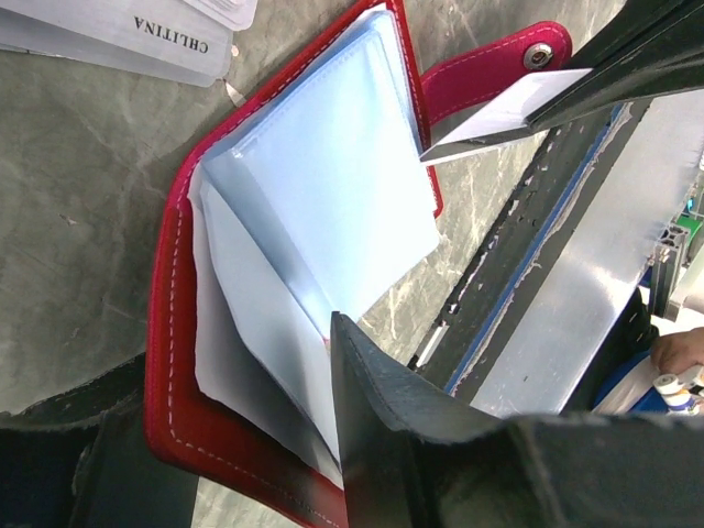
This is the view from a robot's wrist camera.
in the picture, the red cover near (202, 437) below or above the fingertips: Below.
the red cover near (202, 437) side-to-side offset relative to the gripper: 11 millimeters left.
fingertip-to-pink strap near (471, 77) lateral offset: 70 millimeters right.
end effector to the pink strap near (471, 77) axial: 82 millimeters.
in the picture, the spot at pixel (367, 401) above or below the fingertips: Below.
